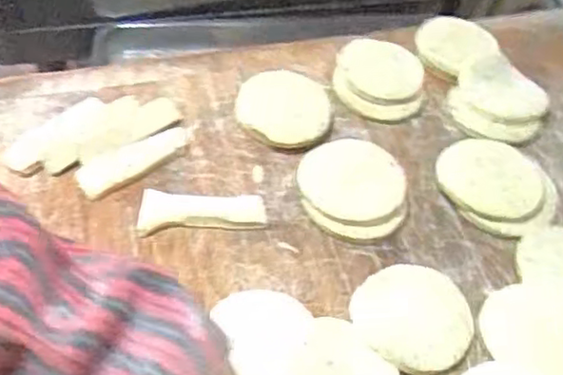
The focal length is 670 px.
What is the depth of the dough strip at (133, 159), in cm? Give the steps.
Endpoints: (78, 187), (191, 129)
Actual size ≈ 9.9 cm
Size in the image = √((191 − 78)² + (187 − 129)²) = 127 px
Distance = focal length × actual size ÷ size in the image = 670 × 9.9 ÷ 127 = 52.2 cm
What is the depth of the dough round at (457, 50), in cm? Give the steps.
Endpoints: (415, 47), (500, 47)
Actual size ≈ 8.1 cm
Size in the image = 500 − 415 = 85 px
Distance = focal length × actual size ÷ size in the image = 670 × 8.1 ÷ 85 = 63.8 cm
